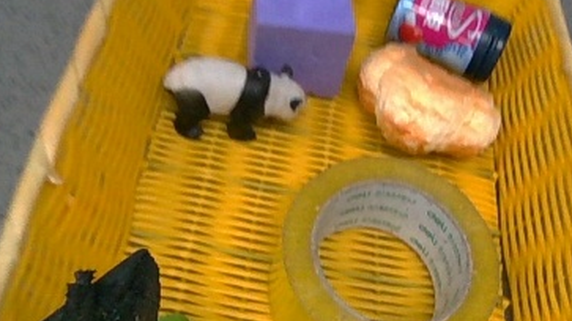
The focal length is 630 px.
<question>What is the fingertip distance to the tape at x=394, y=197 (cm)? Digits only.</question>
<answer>23.8</answer>
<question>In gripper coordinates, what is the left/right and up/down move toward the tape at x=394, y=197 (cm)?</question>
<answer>right by 1.1 / down by 12.0</answer>
